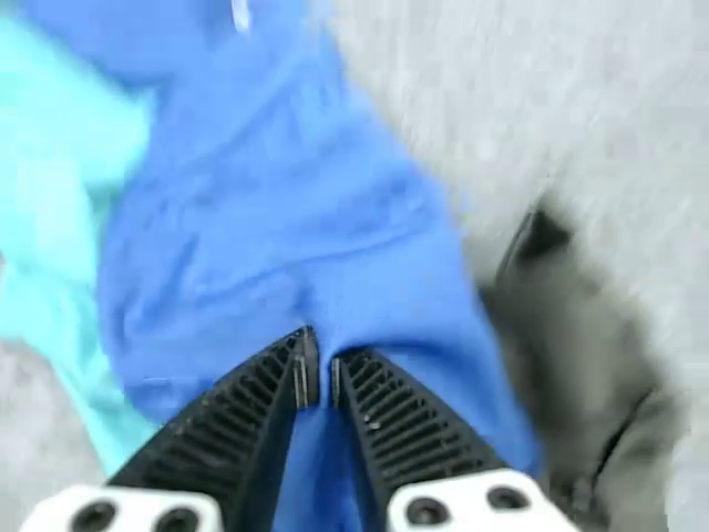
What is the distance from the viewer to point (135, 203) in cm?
17.6

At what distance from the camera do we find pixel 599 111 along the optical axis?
0.735ft

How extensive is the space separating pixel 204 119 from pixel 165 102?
0.01 metres

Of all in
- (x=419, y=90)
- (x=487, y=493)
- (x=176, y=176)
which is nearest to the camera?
(x=487, y=493)

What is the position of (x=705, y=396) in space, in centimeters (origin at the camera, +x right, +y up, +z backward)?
(17.6, -6.6, -24.4)

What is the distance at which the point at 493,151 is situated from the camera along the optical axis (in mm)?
217

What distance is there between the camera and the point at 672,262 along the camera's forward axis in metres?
0.23

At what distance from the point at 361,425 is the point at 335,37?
0.16 metres

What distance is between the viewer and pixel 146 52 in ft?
0.58

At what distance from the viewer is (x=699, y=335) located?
0.789ft

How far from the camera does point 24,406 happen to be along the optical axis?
0.20m

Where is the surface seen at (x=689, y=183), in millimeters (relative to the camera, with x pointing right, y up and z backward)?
(162, 35, -235)

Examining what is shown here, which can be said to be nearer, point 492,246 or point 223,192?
point 223,192

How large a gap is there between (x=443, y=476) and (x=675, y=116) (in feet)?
0.74

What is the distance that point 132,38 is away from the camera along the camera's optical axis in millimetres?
177

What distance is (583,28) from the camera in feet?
0.72

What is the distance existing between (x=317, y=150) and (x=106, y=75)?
7.8cm

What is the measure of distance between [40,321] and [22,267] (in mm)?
20

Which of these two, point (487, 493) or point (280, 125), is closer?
point (487, 493)

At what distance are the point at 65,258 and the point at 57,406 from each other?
6.4 centimetres

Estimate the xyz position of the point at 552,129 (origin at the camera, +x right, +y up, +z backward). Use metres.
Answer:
(0.092, 0.057, -0.221)

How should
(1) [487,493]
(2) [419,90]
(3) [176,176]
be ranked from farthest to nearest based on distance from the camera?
(2) [419,90] > (3) [176,176] > (1) [487,493]

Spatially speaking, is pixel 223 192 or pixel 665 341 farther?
pixel 665 341
